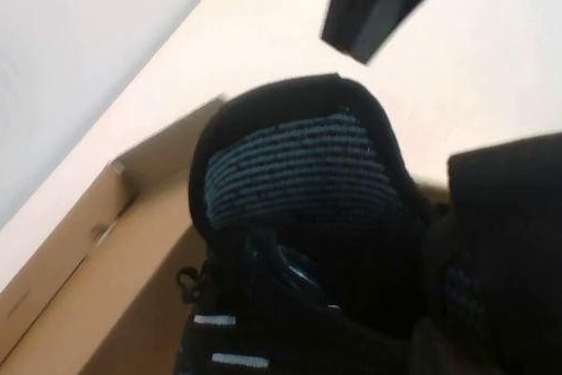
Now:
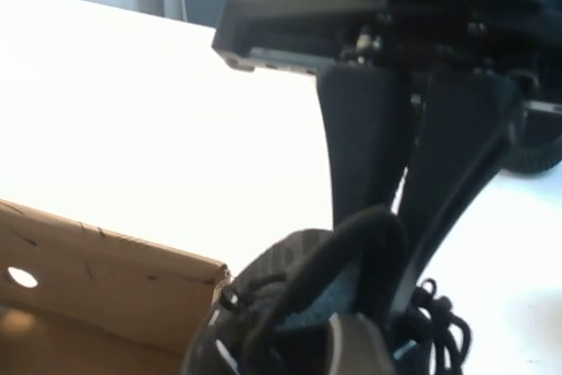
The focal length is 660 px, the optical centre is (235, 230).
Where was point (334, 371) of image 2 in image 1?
on the gripper
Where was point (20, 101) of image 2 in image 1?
[294, 67]
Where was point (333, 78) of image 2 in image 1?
moved
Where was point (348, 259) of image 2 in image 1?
moved
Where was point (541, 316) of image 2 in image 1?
out of view
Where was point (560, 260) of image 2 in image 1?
out of view
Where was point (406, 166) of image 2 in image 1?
out of view
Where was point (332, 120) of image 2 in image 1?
out of view
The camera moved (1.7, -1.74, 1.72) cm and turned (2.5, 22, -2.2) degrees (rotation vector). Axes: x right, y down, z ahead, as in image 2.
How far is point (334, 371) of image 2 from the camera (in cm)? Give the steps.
Same point in image 1: it moves with the camera, so can't triangulate
Depth by eye ≈ 9.0 cm
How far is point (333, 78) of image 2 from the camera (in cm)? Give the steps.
Same point in image 1: it moved, so can't triangulate
Depth by eye ≈ 19.1 cm
